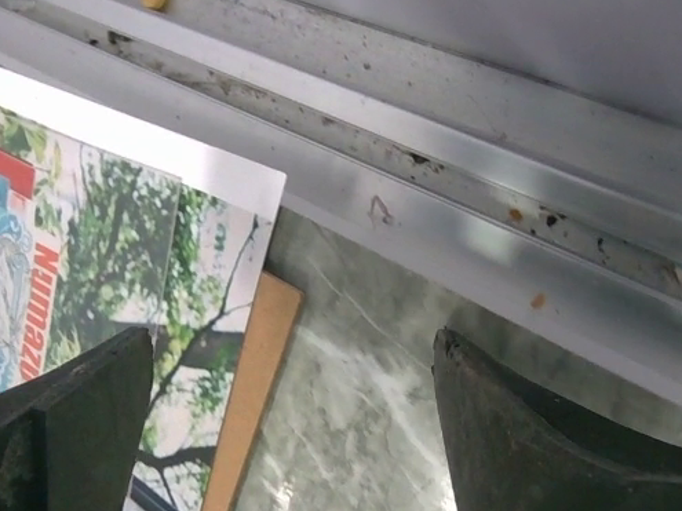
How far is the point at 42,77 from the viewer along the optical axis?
23.6 centimetres

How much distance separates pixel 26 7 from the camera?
238 mm

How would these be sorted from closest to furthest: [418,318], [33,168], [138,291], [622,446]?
[622,446] → [418,318] → [138,291] → [33,168]

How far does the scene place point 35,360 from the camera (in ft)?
0.755

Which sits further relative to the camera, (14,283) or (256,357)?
(14,283)

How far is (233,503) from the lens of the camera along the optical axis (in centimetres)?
19.3

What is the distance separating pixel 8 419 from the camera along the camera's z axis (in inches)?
3.35

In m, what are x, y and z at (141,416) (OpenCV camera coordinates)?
(-0.048, 0.039, 0.141)

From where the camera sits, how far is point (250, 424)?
0.182 meters

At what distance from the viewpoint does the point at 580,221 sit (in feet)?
0.504

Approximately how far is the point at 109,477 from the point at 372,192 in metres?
0.103

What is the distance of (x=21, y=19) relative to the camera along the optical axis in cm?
23.9

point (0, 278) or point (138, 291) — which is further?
point (0, 278)

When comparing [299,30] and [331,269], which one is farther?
[299,30]

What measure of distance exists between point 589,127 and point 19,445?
6.32 inches

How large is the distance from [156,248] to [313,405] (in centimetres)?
7.2

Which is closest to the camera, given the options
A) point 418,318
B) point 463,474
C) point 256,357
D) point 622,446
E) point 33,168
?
point 622,446

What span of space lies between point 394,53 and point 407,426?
0.390ft

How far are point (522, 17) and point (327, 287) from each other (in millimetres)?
97

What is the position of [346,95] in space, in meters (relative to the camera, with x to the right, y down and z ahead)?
(0.001, -0.048, 0.179)

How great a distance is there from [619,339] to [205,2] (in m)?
0.189

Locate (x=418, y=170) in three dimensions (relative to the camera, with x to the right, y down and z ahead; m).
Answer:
(0.022, -0.024, 0.174)

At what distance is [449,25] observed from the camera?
0.190 metres
